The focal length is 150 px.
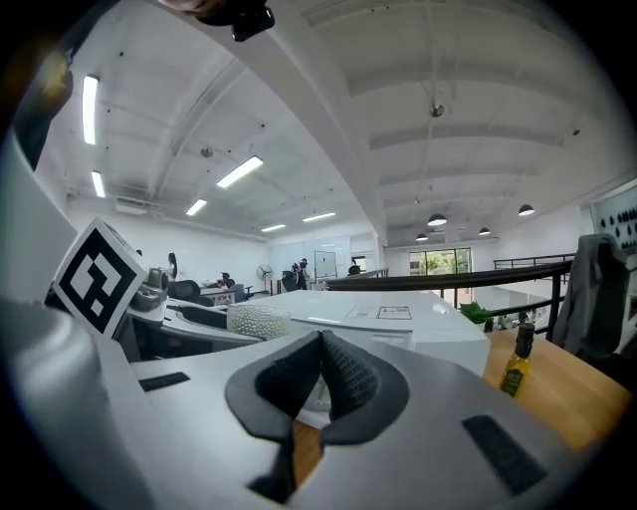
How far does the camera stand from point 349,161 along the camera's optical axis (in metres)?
1.474

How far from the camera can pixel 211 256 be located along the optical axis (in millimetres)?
5244

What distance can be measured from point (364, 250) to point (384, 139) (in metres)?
3.976

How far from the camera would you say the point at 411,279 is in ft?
2.501

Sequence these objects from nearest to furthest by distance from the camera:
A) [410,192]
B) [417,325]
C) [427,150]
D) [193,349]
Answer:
1. [193,349]
2. [417,325]
3. [427,150]
4. [410,192]

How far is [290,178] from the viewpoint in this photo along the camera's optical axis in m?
4.137

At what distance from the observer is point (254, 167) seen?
7.411 feet

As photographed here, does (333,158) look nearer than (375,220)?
Yes

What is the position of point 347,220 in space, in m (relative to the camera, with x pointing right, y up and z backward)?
(1.014, 1.469, -5.971)

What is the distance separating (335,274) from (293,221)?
3.064 m

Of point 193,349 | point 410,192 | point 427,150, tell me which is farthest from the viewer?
point 410,192

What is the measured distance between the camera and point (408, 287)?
29.82 inches

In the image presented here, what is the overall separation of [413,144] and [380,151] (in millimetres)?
791

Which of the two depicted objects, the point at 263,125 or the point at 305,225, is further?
the point at 305,225

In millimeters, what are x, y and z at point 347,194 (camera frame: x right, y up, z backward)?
(904, 2246, -5185)

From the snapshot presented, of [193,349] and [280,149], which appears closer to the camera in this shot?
[193,349]

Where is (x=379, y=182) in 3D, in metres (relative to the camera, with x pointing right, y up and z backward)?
(1.771, 2.311, -4.267)

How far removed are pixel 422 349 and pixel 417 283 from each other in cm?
74.1

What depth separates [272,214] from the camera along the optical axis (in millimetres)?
6454

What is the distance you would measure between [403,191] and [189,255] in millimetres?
7988

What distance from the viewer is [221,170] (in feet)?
10.709

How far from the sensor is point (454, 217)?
5125mm

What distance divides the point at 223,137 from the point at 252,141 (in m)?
0.613
